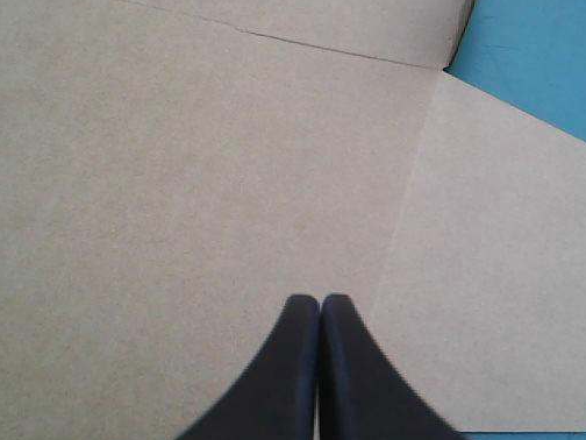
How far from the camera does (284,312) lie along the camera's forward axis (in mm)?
109

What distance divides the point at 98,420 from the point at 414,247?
14.3 cm

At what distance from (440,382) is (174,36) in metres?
0.224

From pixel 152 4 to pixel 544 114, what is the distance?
0.731 feet

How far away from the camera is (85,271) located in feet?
0.846

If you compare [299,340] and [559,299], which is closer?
[299,340]

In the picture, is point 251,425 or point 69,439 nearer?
point 251,425

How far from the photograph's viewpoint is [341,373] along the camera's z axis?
0.088m

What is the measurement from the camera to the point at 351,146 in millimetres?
274

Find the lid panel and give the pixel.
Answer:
(173, 187)

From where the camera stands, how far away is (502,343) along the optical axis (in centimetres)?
22.7

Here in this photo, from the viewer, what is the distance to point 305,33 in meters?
0.309

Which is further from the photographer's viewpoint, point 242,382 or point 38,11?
point 38,11

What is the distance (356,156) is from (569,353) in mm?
122

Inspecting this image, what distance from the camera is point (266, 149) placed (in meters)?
0.278

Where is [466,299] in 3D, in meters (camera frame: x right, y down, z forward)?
(0.071, 0.033, 0.236)

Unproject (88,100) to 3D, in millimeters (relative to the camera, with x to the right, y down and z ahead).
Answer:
(-106, -62, 302)

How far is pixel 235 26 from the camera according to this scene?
31.6 centimetres
